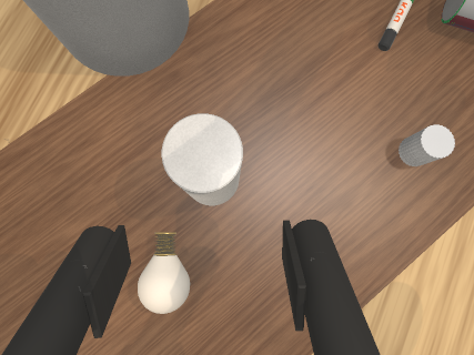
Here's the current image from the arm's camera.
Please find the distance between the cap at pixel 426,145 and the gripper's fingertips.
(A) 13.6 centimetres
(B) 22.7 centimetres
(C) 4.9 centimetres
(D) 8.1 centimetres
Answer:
(A)
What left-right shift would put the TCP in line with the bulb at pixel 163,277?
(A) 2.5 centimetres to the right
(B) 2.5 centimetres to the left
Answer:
(B)
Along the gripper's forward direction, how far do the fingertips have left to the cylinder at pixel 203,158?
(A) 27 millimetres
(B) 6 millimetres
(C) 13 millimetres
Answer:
(A)
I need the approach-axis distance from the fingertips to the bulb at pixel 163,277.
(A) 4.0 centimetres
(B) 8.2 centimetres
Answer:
(A)
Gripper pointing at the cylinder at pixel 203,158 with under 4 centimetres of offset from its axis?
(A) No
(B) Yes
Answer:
(B)
